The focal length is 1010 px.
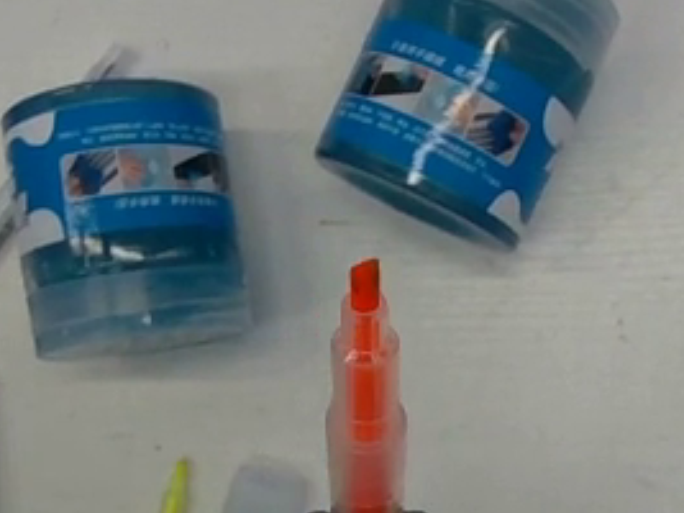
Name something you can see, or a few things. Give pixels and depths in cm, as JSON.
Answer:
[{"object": "small round blue tub", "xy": [126, 214], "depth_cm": 27.8}, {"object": "thin orange-red pen", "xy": [365, 406], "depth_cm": 11.6}]

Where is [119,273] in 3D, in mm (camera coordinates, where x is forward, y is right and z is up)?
(277, -60, -5)

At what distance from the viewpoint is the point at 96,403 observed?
1.107 feet

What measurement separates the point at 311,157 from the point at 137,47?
70 millimetres

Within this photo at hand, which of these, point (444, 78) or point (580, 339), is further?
point (580, 339)

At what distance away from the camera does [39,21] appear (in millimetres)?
355

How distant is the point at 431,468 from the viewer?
317 millimetres

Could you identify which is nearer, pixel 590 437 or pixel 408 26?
pixel 408 26

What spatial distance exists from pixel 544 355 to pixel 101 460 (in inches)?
5.93

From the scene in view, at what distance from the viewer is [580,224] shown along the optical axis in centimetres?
31.8

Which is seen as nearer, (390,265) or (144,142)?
(144,142)

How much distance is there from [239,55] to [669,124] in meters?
0.140

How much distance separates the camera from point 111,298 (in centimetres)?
27.6

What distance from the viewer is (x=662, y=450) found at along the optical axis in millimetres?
306

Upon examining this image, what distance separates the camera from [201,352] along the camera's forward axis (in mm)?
333

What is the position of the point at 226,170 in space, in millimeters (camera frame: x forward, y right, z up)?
(309, -34, 25)

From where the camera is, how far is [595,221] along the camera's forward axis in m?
0.317

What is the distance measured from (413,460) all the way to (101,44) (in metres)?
0.173
